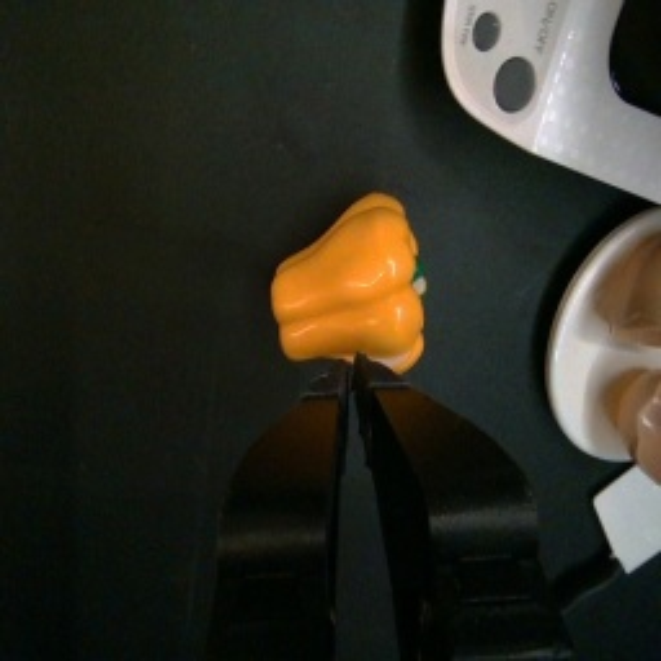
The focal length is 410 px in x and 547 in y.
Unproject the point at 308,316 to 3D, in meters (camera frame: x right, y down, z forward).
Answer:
(-0.008, -0.004, 0.154)

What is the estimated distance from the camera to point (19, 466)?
0.653 feet

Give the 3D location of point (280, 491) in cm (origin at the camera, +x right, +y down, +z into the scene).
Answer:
(-0.9, 2.2, 7.4)

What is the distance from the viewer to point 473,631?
0.208ft

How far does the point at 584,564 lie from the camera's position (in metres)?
0.24

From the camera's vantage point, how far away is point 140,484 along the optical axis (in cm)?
20.7

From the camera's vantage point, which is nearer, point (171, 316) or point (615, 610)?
point (171, 316)

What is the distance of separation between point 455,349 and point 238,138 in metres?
0.12

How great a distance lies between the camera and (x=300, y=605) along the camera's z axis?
6.7 cm

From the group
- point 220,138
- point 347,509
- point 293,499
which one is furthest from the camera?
point 347,509

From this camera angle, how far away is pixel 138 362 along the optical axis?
19.1cm

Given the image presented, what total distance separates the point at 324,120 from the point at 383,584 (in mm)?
192

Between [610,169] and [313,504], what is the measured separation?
136mm

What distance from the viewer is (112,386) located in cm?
19.3

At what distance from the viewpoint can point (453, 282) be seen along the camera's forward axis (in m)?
0.19

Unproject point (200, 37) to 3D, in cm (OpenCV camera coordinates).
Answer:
(-5.2, -8.8, 16.0)

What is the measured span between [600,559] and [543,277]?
142 mm

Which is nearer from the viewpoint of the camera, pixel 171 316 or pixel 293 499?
pixel 293 499

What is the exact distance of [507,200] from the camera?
0.603 ft

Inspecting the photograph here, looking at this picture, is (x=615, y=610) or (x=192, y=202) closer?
(x=192, y=202)

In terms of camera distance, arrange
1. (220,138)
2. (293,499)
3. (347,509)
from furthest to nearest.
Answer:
(347,509) > (220,138) > (293,499)

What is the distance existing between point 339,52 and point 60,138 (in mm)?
118

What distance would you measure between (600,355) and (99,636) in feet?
0.96
